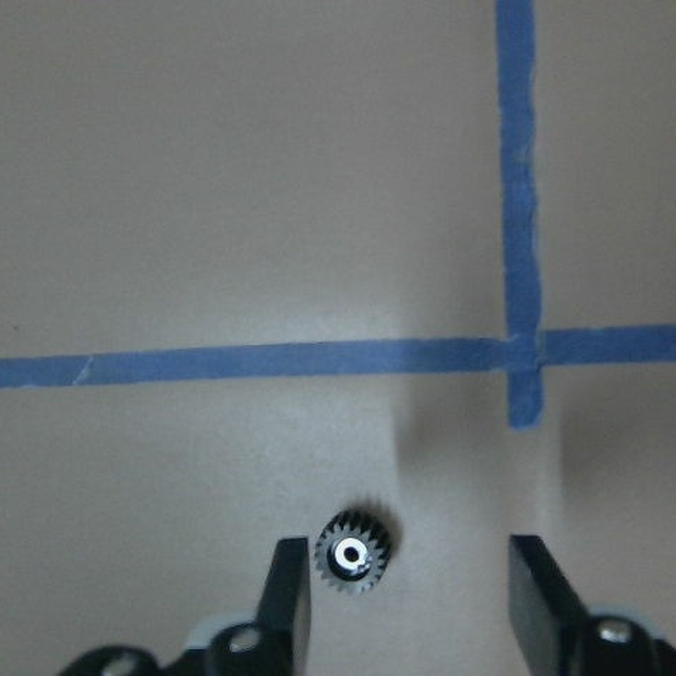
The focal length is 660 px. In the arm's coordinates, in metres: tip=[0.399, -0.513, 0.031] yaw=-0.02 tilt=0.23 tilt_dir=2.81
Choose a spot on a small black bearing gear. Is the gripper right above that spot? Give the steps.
Small black bearing gear: pixel (354, 541)
Where the gripper would land: (425, 525)
Offset right in the image ≈ -0.021 m
Offset up in the image ≈ -0.003 m
Image right, in the arm's axes = (cos(yaw), sin(yaw)) = (cos(-0.02), sin(-0.02)) = (1.000, -0.020)
Image up, in the arm's axes = (-sin(yaw), cos(yaw)) = (0.020, 1.000)
Move = offset right · image right + offset up · image up = -0.021 · (1.000, -0.020) + (-0.003) · (0.020, 1.000) = (-0.021, -0.003) m
New position = tip + move = (0.399, -0.513) + (-0.021, -0.003) = (0.378, -0.516) m
Distance to move = √((-0.021)² + (-0.003)²) = 0.021 m
Lined up (within 0.02 m)? 0.021 ≥ 0.02, so no
